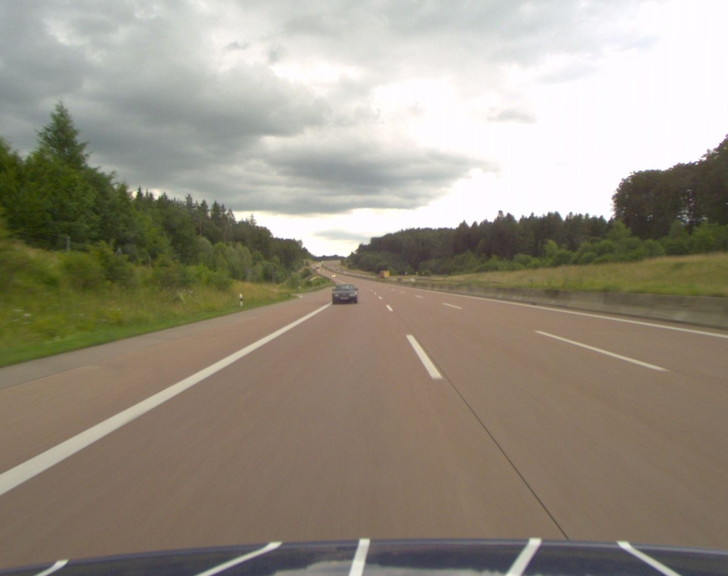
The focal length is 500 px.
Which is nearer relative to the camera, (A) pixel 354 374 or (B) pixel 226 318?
(A) pixel 354 374

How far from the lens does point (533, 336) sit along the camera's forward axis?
13551mm

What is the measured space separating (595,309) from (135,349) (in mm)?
17289

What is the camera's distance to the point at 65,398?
7.74m

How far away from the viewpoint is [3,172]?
115 ft

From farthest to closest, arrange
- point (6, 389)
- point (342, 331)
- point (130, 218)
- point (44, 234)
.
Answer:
point (130, 218)
point (44, 234)
point (342, 331)
point (6, 389)

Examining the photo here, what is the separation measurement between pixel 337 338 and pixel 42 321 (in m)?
9.63

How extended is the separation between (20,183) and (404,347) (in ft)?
104

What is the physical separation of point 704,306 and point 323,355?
10.9 meters

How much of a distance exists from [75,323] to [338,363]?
41.0ft

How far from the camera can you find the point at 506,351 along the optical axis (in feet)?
36.6

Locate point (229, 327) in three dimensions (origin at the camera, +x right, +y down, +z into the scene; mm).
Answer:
(-5014, 1489, 18920)

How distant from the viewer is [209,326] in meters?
20.0

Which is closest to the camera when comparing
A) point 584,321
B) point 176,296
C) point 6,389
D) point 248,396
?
point 248,396

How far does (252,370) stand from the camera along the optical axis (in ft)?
31.7

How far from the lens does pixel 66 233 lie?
34.0 m

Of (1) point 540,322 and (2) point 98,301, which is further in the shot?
(2) point 98,301

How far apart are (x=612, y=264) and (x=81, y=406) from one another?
8011cm

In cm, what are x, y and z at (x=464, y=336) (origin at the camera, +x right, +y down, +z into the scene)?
(281, 134, 1400)

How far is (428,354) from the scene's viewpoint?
1103 cm

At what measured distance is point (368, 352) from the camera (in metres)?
11.6

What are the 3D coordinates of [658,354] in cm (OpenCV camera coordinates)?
(599, 134, 1021)

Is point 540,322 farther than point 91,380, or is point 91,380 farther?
point 540,322
